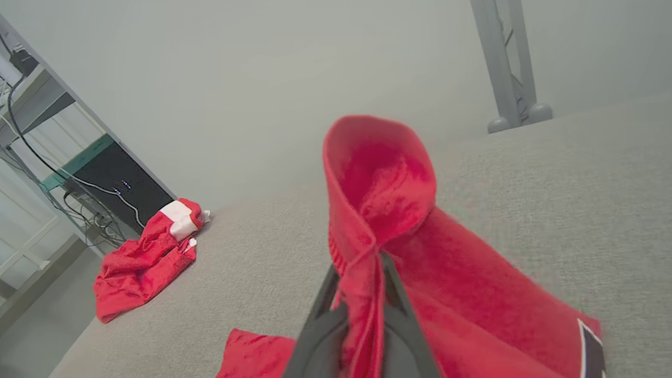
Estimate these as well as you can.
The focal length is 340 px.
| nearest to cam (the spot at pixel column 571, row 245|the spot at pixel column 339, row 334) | the spot at pixel column 339, row 334 |
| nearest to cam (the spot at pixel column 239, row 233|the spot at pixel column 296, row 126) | the spot at pixel column 239, row 233 |
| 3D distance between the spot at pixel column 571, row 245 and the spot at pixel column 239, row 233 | 16 inches |
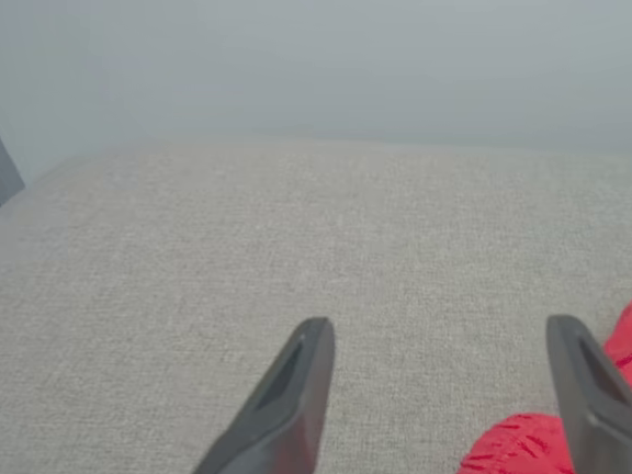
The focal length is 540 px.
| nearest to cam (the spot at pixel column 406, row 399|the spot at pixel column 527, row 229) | the spot at pixel column 406, row 399 |
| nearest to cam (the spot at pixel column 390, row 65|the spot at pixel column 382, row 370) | the spot at pixel column 382, row 370 |
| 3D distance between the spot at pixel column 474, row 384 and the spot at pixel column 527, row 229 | 5 inches |
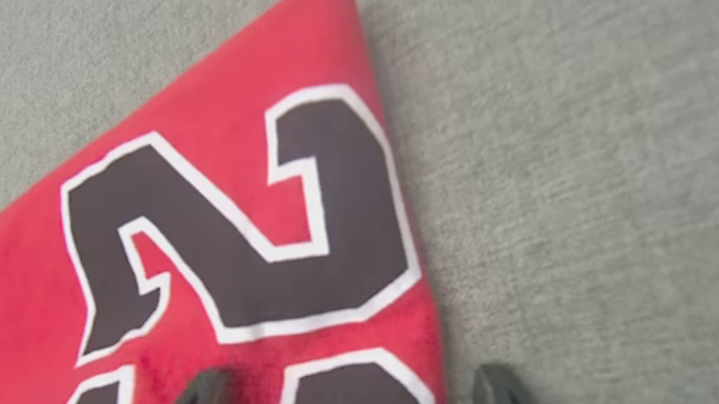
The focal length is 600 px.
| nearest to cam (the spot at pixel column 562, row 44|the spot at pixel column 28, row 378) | the spot at pixel column 562, row 44 |
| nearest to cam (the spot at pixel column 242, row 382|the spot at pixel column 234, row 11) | the spot at pixel column 242, row 382 |
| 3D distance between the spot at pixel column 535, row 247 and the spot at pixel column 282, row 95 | 2 inches |
